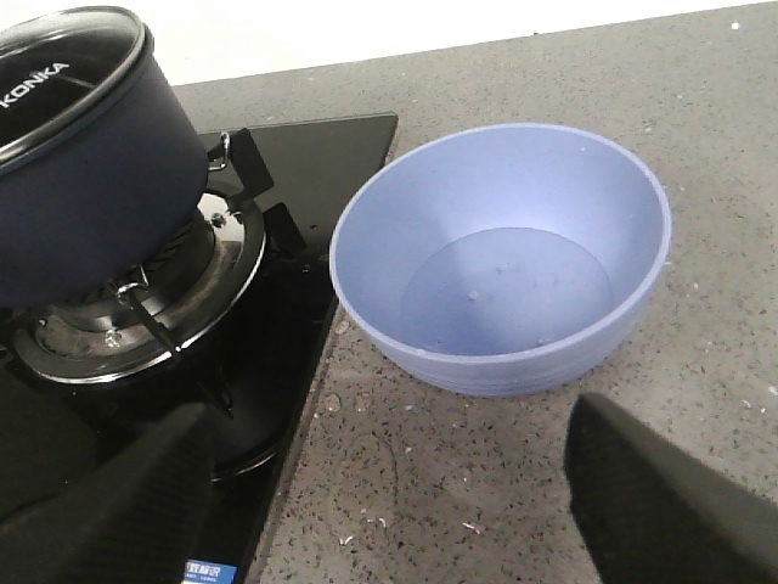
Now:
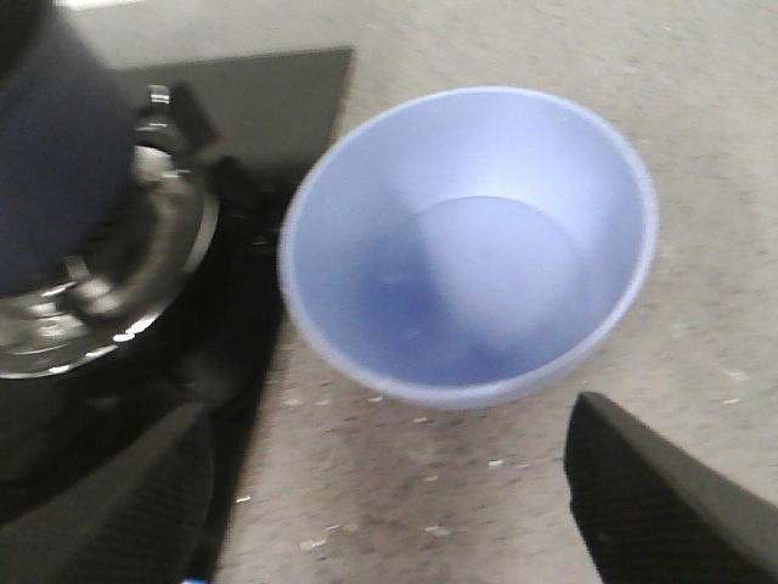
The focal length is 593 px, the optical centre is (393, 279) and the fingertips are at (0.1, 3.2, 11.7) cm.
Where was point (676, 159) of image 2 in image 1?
[695, 201]
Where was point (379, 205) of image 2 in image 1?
[417, 231]
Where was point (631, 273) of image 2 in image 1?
[649, 268]
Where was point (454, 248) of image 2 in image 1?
[485, 271]
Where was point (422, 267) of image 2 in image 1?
[455, 284]
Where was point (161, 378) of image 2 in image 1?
[211, 400]
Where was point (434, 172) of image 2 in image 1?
[467, 203]
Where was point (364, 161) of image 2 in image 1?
[402, 187]
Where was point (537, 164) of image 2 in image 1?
[562, 193]
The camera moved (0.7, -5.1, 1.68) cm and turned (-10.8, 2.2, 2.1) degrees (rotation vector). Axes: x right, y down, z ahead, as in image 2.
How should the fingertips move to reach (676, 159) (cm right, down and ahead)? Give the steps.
Same point in image 1: (695, 201)
Lens distortion: small
With the camera's turn undone = (695, 201) rotated by (10.8, -2.2, -2.1) degrees = (675, 74)
Shift in y = 74 - 159 = -85 px
Pixels from centre = 74 - 279 = -205 px
Depth = (focal length × move down - pixels from centre × move ahead) / shift = (593 × (-5.1) - (-205) × 1.68) / (-85) = (-3024.3 - (-344.4)) / (-85) = -2679.9 / (-85) = 31.5 cm
Right of the camera ≈ 14.9 cm
Down from the camera ≈ -6.3 cm
Offset = (right, down, depth) - fingertips = (14.9, -6.3, 31.5) - (0.1, 3.2, 11.7) = (14.8, -9.5, 19.8) cm
Would the fingertips close on that exact spot? no
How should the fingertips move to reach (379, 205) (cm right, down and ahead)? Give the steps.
Same point in image 1: (417, 231)
Lens distortion: small
With the camera's turn undone = (417, 231) rotated by (10.8, -2.2, -2.1) degrees = (391, 115)
Shift in y = 115 - 205 = -90 px
Pixels from centre = 115 - 279 = -164 px
Depth = (focal length × move down - pixels from centre × move ahead) / shift = (593 × (-5.1) - (-164) × 1.68) / (-90) = (-3024.3 - (-275.52)) / (-90) = -2748.78 / (-90) = 30.5 cm
Right of the camera = (x - centre x) × depth / focal length = (379 - 393) × 30.5 / 593 = -0.7 cm
Down from the camera = (y - centre y) × depth / focal length = (205 - 279) × 30.5 / 593 = -3.8 cm
Offset = (right, down, depth) - fingertips = (-0.7, -3.8, 30.5) - (0.1, 3.2, 11.7) = (-0.8, -7.0, 18.8) cm
Would the fingertips close on that exact spot? no
